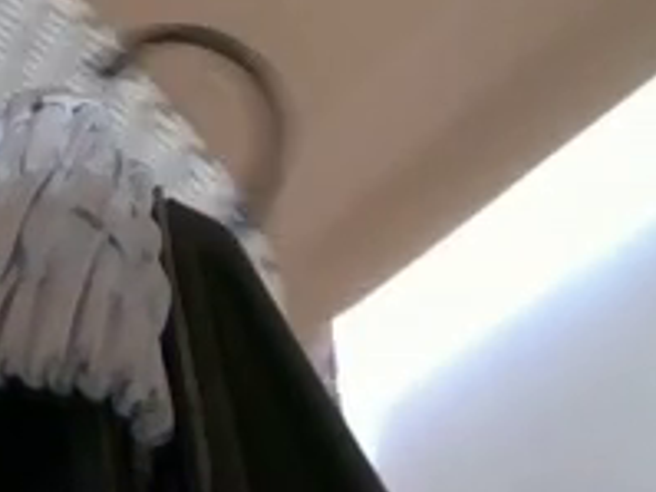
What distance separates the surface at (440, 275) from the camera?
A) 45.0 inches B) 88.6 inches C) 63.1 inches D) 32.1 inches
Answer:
A
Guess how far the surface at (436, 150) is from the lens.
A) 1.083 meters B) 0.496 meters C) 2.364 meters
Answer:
A
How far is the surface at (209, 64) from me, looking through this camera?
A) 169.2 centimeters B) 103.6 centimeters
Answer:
B
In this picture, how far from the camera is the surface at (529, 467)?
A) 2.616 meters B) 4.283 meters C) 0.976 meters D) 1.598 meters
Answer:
C
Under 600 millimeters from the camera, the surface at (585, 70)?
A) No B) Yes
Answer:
A
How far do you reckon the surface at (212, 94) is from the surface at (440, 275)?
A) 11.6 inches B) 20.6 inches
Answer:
A
